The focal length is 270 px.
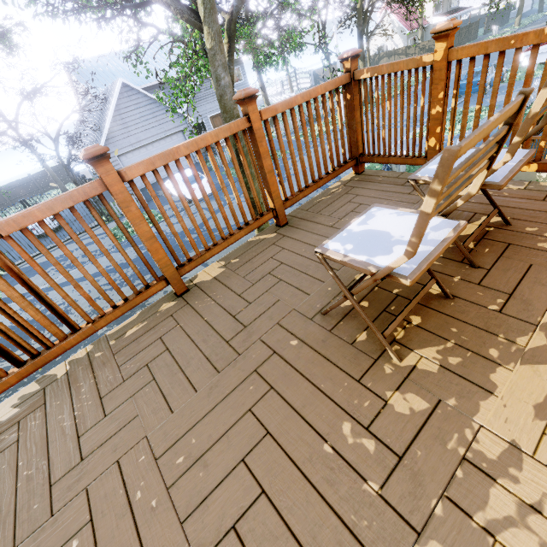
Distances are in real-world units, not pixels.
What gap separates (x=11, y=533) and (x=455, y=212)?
301cm

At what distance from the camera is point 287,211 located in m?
12.1

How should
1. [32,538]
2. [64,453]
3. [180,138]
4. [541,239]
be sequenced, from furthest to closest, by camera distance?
[180,138]
[541,239]
[64,453]
[32,538]

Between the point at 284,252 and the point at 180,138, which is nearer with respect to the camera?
the point at 284,252

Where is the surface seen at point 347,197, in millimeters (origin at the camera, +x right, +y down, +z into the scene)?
(722, -739, 2672)

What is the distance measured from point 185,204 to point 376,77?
1989 mm

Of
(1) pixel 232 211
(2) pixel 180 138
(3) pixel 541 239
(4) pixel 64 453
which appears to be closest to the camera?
(4) pixel 64 453

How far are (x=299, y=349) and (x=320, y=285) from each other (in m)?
0.51

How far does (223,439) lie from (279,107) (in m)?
2.25

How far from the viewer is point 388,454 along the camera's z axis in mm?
1000

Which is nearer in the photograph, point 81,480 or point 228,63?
point 81,480

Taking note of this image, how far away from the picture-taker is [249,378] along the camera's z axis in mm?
1399

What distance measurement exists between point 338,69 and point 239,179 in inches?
419

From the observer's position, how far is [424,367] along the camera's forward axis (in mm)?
1209

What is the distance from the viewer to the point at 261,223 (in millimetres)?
2402

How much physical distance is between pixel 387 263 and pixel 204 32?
7.49 m

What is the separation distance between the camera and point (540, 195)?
75.5 inches

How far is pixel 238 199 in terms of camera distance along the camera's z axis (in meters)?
2.20

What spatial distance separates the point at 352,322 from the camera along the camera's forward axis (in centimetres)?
150

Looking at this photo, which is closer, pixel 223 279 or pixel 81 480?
pixel 81 480

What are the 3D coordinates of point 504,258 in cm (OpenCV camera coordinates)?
(132, -9, 156)

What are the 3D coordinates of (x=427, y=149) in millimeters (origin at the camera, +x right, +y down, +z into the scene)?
(1331, -1073, 2359)

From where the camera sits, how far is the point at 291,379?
1.33 m
